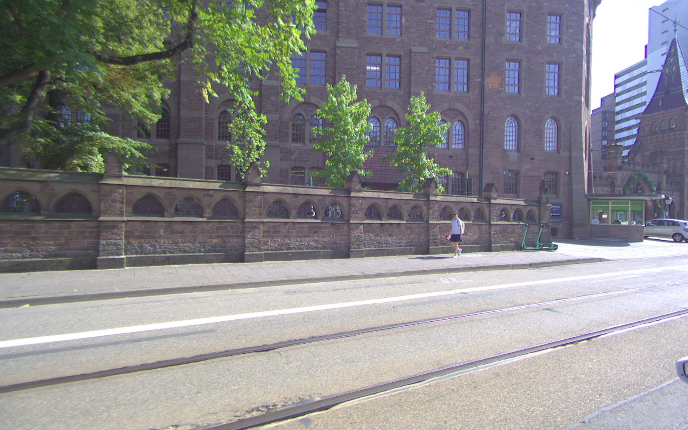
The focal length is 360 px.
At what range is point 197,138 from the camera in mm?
23557

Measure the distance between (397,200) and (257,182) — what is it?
17.2 feet

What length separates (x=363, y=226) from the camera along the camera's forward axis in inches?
494

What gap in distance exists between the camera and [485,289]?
7.51 meters

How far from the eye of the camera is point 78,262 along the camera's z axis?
8.54 m

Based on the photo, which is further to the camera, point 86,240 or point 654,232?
point 654,232

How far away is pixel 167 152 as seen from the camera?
23.9m

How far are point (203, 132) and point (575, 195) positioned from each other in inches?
1034

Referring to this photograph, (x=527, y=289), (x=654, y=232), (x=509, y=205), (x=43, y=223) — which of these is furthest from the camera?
(x=654, y=232)

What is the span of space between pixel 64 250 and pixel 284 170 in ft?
54.5

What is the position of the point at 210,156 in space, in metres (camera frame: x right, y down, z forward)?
(-8.88, -3.75, 24.01)

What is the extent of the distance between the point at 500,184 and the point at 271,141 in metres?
16.3

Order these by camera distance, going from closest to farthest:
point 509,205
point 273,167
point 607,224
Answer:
point 509,205 < point 273,167 < point 607,224

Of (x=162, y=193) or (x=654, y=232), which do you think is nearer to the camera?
(x=162, y=193)

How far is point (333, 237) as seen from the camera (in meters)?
12.0

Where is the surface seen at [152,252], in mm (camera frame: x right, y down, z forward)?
(-4962, 927, 9336)

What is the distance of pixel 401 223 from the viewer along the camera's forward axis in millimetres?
13326

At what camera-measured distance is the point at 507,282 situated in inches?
330

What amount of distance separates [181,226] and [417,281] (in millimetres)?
6325

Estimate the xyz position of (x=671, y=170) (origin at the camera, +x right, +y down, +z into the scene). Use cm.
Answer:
(3227, -421, 3575)

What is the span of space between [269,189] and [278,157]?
552 inches

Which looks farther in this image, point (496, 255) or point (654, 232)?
point (654, 232)

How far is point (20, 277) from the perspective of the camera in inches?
283
